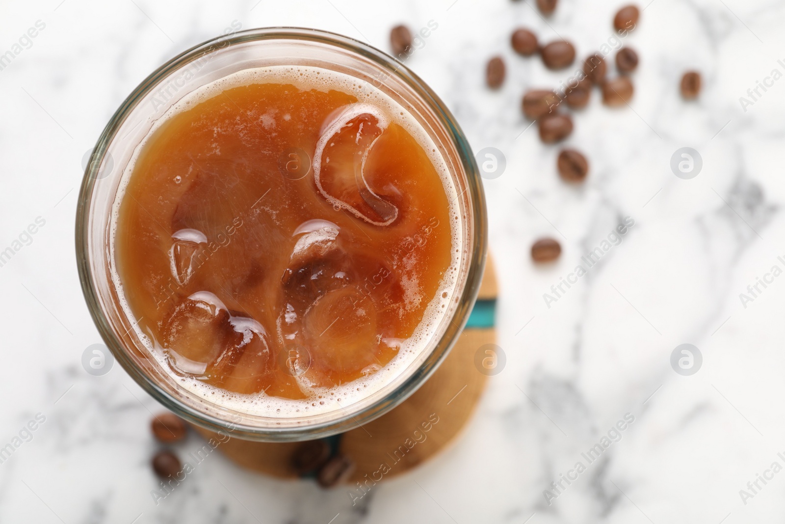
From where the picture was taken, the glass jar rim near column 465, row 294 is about 191mm away.
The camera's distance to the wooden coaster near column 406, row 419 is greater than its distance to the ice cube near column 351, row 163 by 35mm.
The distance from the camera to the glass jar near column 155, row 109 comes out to 205mm.
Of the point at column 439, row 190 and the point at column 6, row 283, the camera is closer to the point at column 439, row 190.
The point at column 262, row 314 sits 196mm from the camera.
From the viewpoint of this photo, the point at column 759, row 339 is 245mm away.
